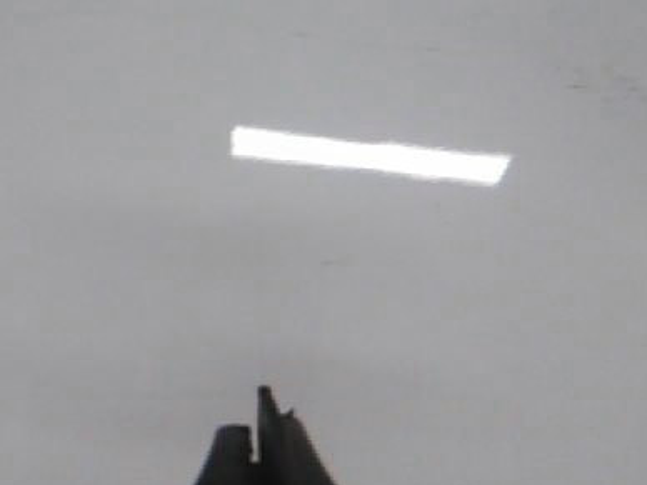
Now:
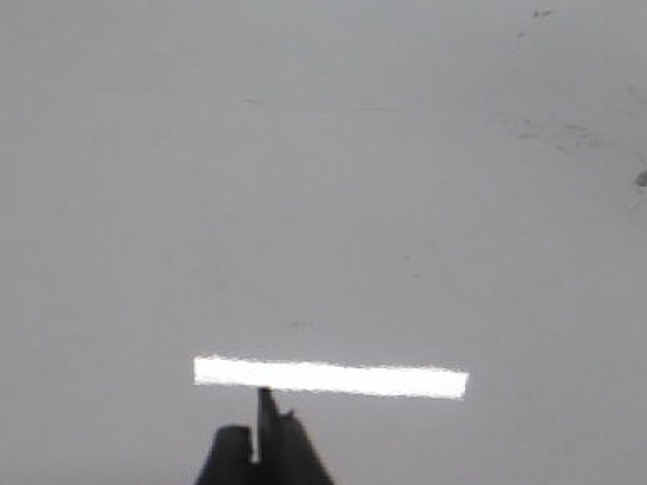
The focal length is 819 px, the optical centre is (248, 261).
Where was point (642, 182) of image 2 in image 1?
out of view
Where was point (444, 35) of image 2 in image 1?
out of view
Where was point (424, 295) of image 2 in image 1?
[452, 239]
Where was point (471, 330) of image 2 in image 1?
[492, 275]
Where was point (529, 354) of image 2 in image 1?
[543, 299]
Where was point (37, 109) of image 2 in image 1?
[91, 31]
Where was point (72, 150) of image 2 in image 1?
[125, 77]
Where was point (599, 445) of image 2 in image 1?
[594, 383]
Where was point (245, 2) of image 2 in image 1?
out of view
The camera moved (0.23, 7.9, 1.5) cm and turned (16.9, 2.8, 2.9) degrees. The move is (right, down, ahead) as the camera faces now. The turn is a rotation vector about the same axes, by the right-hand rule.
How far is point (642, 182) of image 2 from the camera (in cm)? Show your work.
Match in image 1: out of view, so can't triangulate
Depth by eye ≈ 34.7 cm
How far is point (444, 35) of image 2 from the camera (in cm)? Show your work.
Match in image 1: out of view, so can't triangulate
Depth by eye ≈ 36.1 cm
